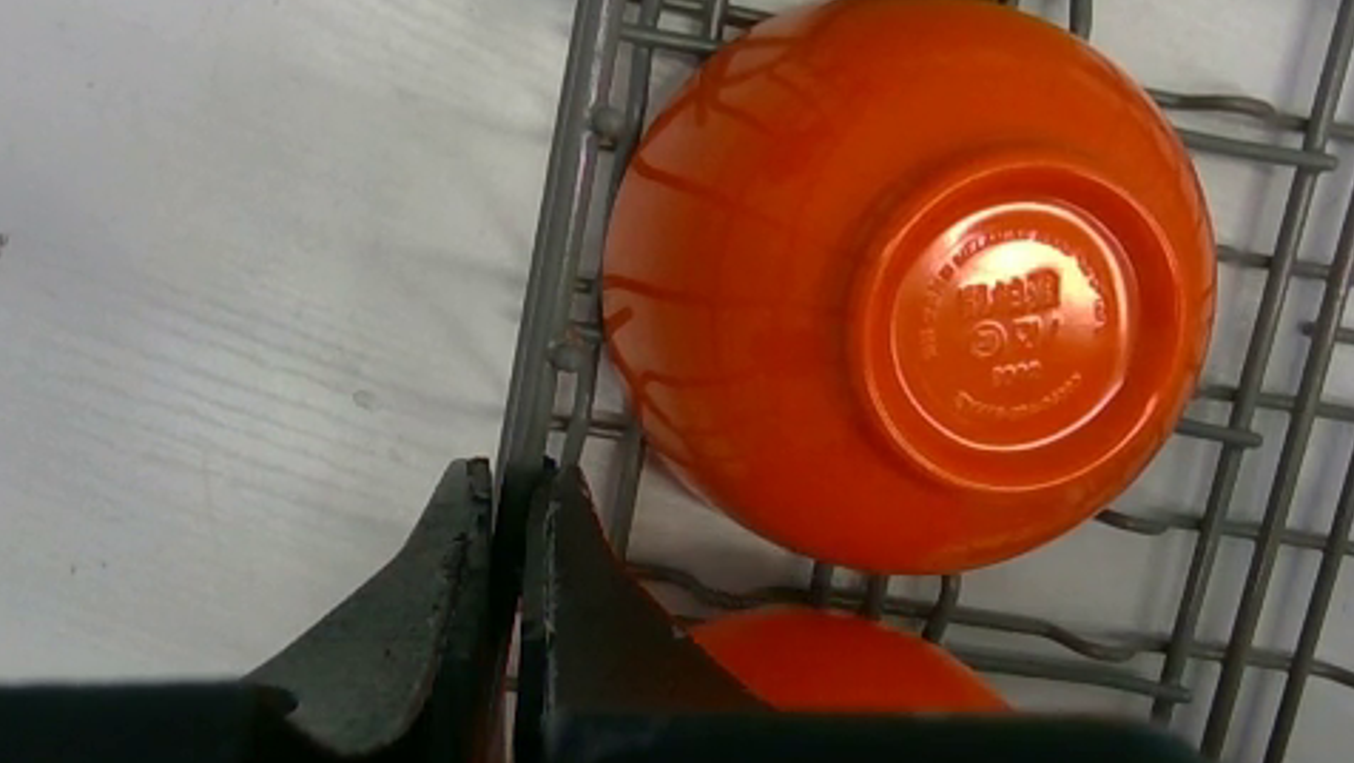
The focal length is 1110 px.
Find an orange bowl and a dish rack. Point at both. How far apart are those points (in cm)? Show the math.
Orange bowl: pixel (908, 263), depth ≈ 15.3 cm
Dish rack: pixel (1275, 553), depth ≈ 23.9 cm
Difference across the image ≈ 12.0 cm
Depth difference = 23.9 − 15.3 = 8.6 cm
Total distance = √(difference across the image² + depth difference²) = √(12.0² + 8.6²) = 14.8 cm
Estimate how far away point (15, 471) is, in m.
0.220
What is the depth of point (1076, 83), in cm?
16.4
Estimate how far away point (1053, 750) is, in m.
0.033
